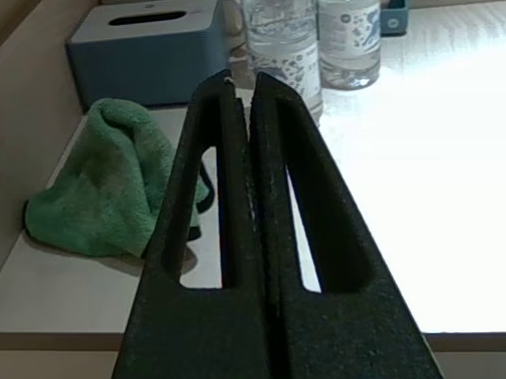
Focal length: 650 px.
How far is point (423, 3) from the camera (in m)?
0.85
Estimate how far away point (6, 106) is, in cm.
57.3
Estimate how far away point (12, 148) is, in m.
0.58
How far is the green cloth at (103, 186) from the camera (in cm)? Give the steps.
Real size ≈ 13.7 cm
Edge pixels: (73, 253), (140, 105)
Size in pixels = √((140 - 73)² + (253 - 105)²) = 162 px
Depth = focal length × real size / size in pixels = 650 × 13.7 / 162 = 55.0 cm
